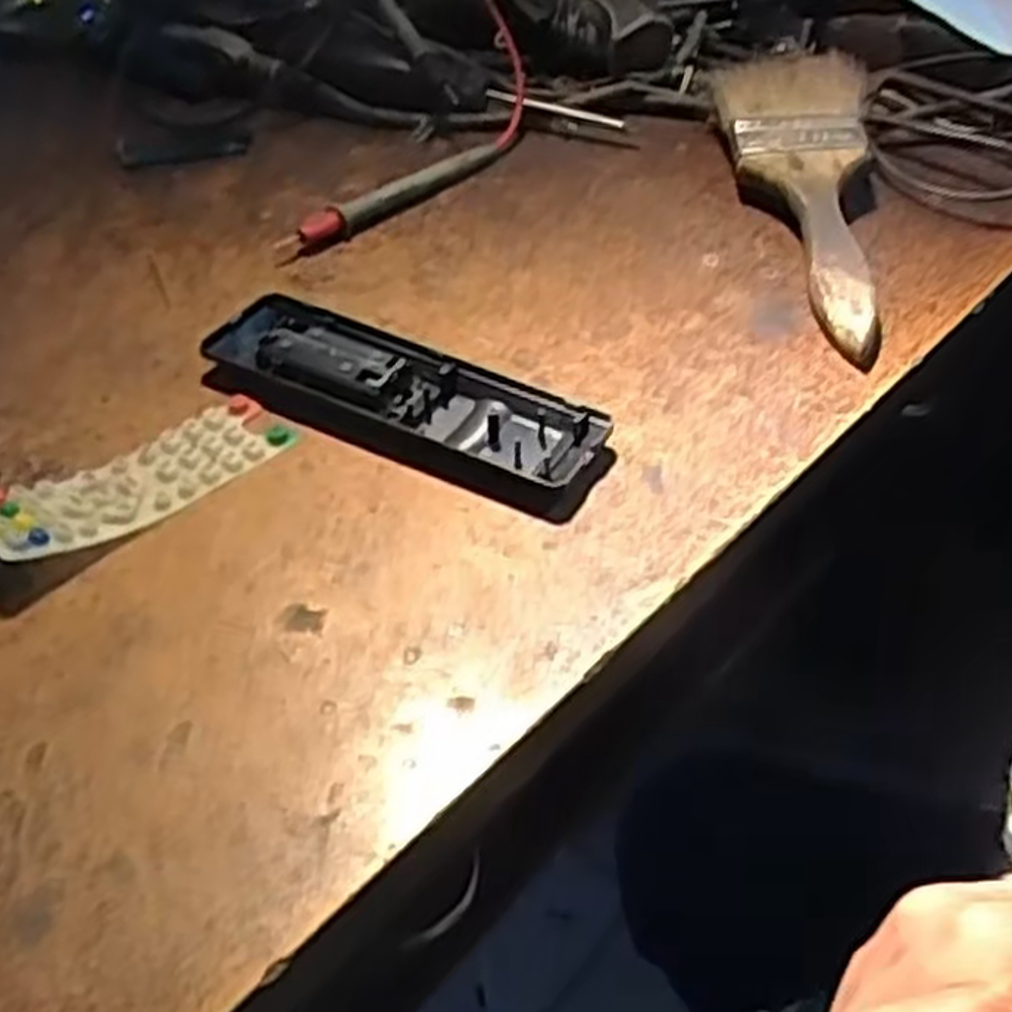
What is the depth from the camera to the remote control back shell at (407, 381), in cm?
37.7
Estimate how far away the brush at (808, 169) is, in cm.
48.4
